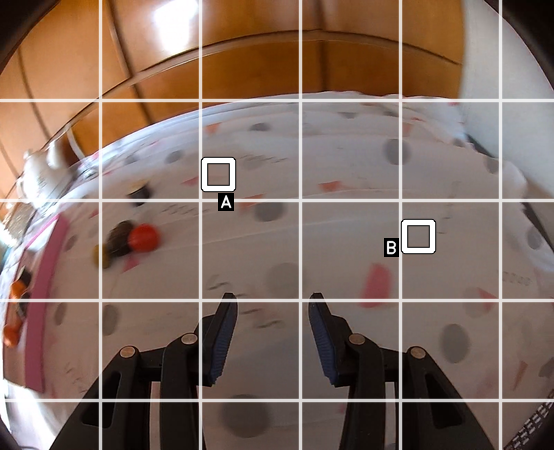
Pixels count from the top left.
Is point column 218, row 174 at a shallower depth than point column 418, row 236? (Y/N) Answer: N
